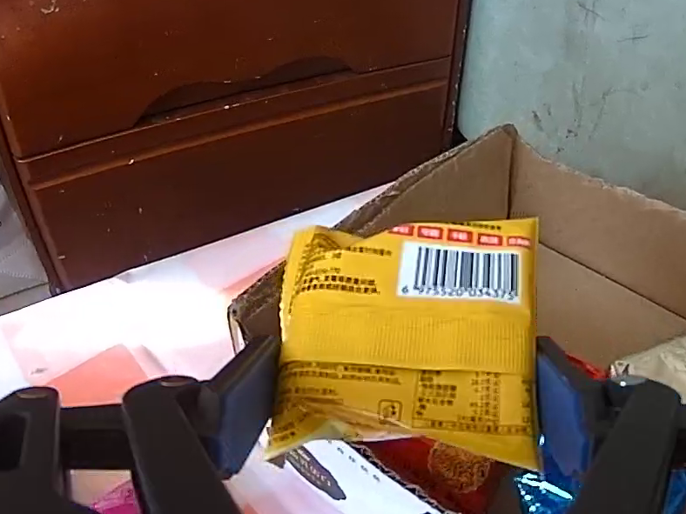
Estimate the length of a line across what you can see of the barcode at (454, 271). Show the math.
Real span ~ 2.8 cm
Endpoints: (400, 269), (519, 275)
Span in the image = sqrt((519 - 400)**2 + (275 - 269)**2) = 119 px
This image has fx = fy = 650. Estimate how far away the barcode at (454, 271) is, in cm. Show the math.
Distance from the camera = focal length * real span / span in the image = 650 * 2.8 / 119 = 15.3 cm
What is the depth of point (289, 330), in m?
0.142
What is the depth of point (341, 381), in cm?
13.6
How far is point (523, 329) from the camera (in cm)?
14.0
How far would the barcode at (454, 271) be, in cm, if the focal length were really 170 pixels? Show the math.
Distance from the camera = focal length * real span / span in the image = 170 * 2.8 / 119 = 4.0 cm
